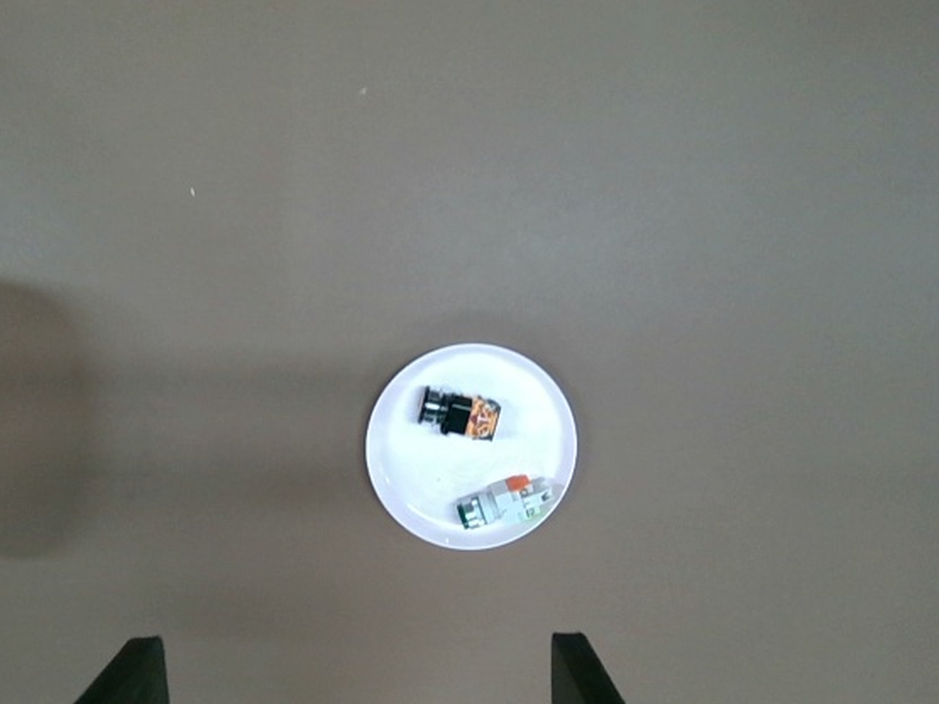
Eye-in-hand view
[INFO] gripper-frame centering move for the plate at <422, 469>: 0.032 m to the right, 0.039 m down
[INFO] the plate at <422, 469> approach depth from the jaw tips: 0.401 m
